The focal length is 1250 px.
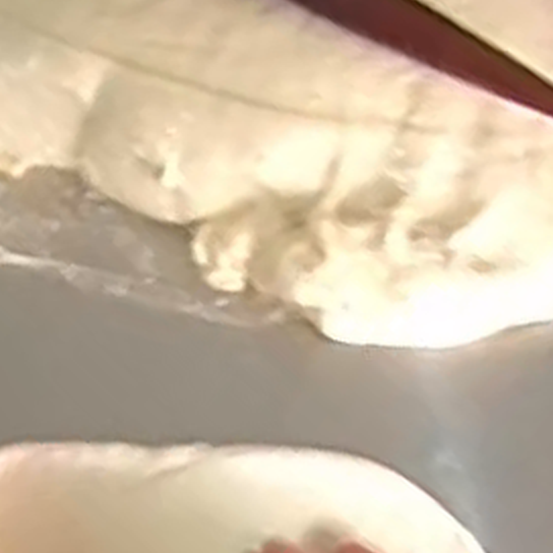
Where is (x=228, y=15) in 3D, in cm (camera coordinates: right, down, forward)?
(-2.6, -14.3, 67.8)

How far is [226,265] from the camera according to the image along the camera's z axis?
0.683m

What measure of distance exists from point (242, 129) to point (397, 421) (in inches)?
10.36

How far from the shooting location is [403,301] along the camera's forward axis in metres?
0.669

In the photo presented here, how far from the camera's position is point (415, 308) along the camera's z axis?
673 mm

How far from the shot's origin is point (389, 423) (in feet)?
2.736

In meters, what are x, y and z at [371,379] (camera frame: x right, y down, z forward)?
(0.060, 0.066, 0.822)

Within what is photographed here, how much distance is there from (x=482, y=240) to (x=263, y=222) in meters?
0.114

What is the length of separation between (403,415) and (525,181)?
0.709 ft

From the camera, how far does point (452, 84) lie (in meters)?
0.678

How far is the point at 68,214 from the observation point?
2.248ft

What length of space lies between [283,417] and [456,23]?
280mm

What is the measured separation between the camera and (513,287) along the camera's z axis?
0.675m

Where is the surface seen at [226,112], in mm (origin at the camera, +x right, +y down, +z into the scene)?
(-26, -86, 658)

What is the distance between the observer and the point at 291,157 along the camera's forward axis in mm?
663

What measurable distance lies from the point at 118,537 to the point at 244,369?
20.5 centimetres

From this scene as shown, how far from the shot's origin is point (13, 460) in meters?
0.624

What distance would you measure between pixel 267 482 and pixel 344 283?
11.0 cm
